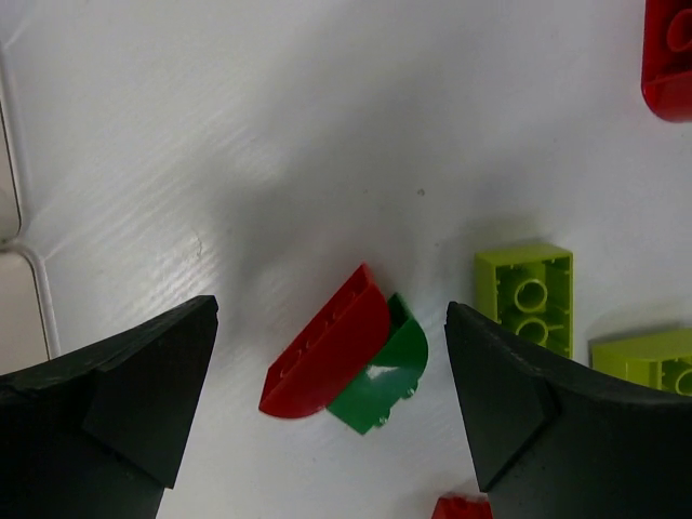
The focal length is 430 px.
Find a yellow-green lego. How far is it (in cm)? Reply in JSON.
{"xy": [524, 281], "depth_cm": 16.0}
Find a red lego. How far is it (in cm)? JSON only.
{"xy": [347, 332], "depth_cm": 14.9}
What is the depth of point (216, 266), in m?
0.173
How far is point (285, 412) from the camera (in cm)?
15.5
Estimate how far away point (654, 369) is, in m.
0.171
